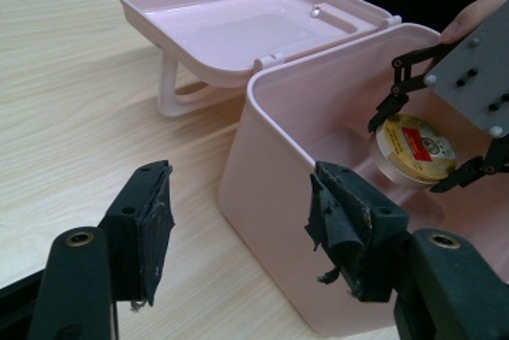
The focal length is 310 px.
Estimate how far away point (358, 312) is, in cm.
17.5
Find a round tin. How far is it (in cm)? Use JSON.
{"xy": [413, 153], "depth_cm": 26.4}
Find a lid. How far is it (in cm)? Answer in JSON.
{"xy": [224, 36], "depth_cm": 28.7}
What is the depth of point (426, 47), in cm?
27.1
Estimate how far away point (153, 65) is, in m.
0.370
